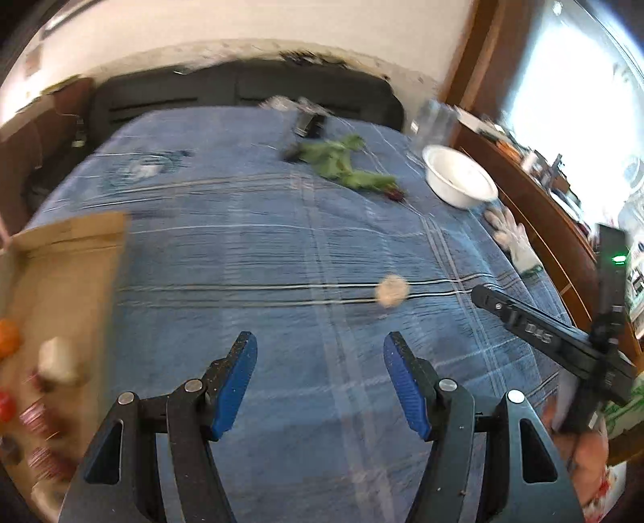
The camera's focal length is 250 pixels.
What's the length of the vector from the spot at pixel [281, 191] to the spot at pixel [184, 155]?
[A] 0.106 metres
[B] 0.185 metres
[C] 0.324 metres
B
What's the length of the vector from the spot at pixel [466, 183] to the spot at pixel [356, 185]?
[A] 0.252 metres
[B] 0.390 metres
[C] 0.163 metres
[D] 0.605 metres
A
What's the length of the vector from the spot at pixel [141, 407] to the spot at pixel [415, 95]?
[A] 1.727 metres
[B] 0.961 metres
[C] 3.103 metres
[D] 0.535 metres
A
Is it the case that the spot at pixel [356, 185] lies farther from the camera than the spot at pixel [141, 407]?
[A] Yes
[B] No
A
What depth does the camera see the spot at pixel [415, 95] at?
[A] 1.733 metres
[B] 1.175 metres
B
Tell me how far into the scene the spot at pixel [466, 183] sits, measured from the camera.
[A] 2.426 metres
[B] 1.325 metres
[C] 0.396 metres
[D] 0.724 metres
C
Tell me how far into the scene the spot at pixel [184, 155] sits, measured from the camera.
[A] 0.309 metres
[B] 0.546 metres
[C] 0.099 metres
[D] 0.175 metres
A
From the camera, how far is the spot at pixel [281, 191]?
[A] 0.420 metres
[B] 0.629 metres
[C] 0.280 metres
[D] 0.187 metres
C
